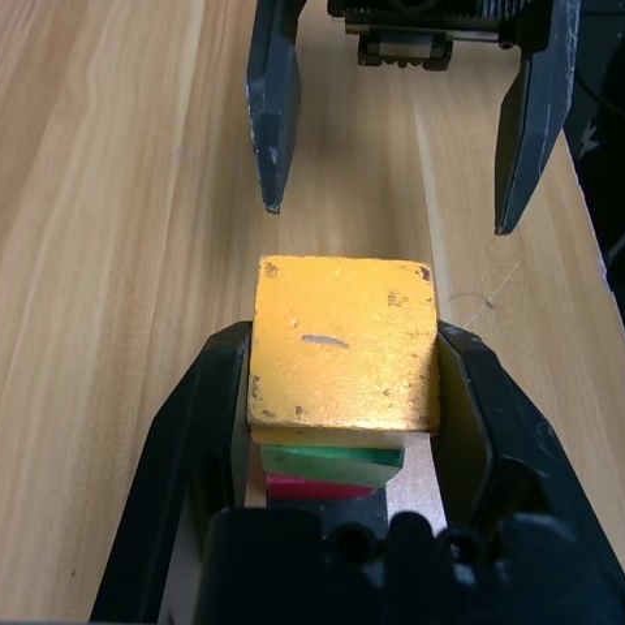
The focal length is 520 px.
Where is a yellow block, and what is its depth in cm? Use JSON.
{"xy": [344, 363], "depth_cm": 10.6}
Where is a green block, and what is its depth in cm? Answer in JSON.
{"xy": [340, 465], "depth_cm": 13.0}
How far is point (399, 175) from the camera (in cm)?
29.0
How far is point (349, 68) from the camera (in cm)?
33.1
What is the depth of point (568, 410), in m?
0.229
